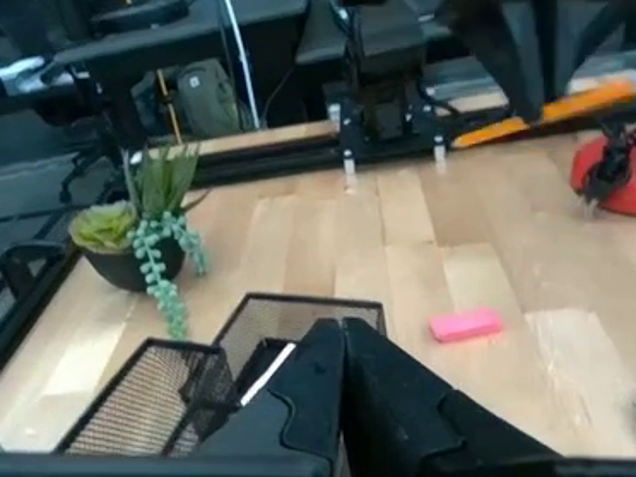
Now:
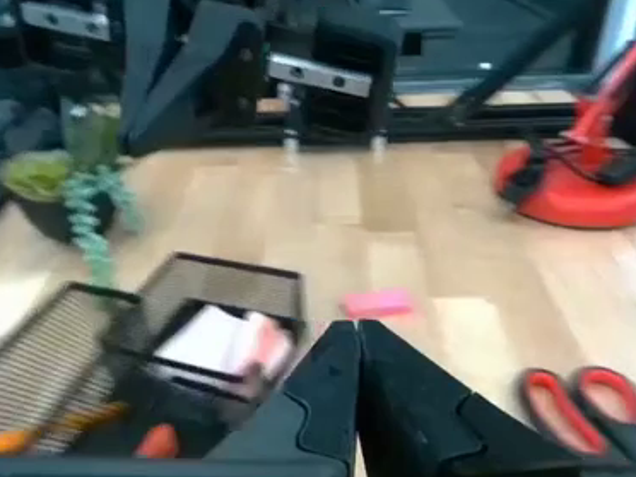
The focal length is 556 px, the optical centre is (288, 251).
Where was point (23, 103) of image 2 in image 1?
[83, 154]
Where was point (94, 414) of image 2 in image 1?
hidden
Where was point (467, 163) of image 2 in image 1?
[539, 162]
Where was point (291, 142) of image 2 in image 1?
[348, 163]
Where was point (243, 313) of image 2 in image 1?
hidden
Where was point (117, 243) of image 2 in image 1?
[186, 287]
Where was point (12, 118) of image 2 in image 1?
[74, 170]
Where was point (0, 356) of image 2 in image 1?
[86, 424]
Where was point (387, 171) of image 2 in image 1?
[453, 182]
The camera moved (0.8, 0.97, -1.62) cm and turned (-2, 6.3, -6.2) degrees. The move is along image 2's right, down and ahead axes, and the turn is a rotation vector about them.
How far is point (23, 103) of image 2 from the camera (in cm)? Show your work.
Same point in image 1: (83, 154)
Lens distortion: small
Corrected for the turn = (83, 154) rotated by (2, -6.3, 6.2) degrees = (22, 102)
Shift in x = 22 - 23 = -1 px, too small to triangulate
Estimated depth ≈ 333.0 cm
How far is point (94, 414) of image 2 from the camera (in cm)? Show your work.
Same point in image 1: hidden, so can't triangulate
Estimated depth ≈ 32.2 cm
